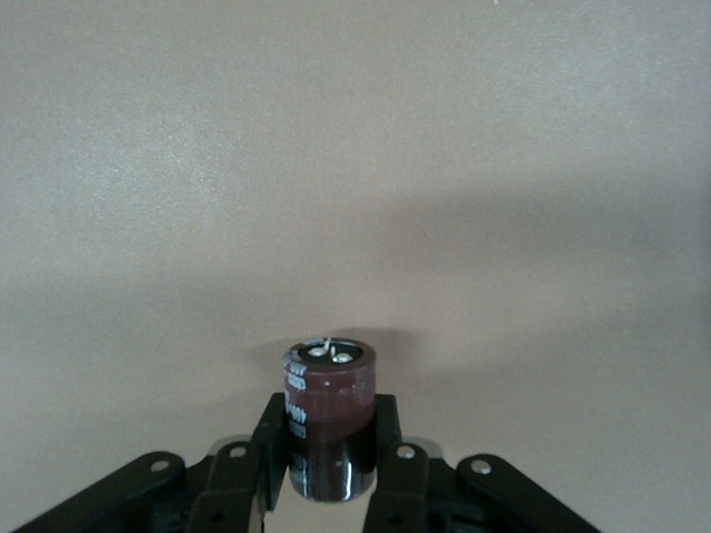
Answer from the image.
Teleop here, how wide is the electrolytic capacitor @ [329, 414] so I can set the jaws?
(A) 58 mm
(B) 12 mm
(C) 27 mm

(C) 27 mm

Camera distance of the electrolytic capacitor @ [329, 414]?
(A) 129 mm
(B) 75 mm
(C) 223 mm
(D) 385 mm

(A) 129 mm

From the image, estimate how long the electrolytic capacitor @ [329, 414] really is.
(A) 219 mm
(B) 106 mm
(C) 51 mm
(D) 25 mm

(C) 51 mm

